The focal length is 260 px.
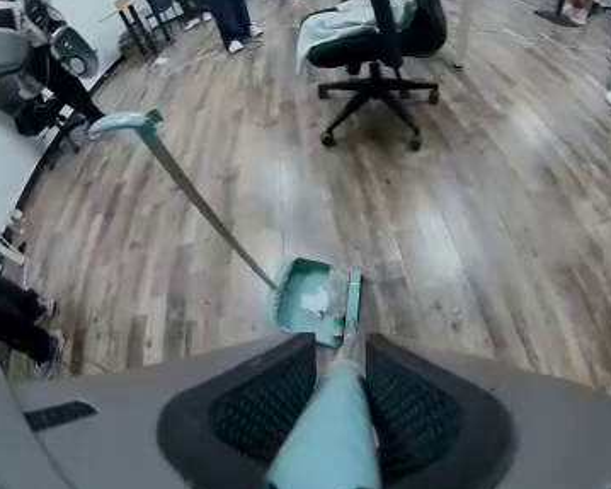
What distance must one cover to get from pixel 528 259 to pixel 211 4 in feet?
9.405

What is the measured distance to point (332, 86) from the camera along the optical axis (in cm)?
120.9

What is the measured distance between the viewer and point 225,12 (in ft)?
5.688

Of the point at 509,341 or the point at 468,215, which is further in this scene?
the point at 468,215

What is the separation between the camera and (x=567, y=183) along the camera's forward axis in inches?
29.17

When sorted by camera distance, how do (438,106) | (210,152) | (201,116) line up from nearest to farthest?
(438,106) < (210,152) < (201,116)

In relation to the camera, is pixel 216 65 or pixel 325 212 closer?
pixel 325 212

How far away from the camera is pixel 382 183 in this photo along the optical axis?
0.977 meters

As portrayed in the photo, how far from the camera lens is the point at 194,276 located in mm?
1007

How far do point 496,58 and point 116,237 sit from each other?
2.584 meters

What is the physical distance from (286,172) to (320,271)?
496 mm

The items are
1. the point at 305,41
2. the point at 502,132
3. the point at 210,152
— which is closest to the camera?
the point at 305,41

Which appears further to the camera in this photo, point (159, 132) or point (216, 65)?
point (216, 65)

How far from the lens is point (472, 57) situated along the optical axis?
1.233m

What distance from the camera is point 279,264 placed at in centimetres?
93.4

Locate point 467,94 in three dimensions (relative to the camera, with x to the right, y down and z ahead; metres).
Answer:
(0.874, -0.809, 1.084)

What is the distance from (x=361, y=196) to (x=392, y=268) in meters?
0.313

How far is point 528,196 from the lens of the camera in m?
0.776

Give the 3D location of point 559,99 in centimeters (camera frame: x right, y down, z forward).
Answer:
(146.9, -81.0, 91.6)

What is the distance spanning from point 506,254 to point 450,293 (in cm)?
25.6

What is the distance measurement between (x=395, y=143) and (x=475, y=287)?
27.45 inches

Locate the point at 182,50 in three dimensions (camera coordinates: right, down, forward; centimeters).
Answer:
(-150.3, -216.6, 238.5)

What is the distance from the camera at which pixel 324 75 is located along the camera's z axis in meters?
1.433
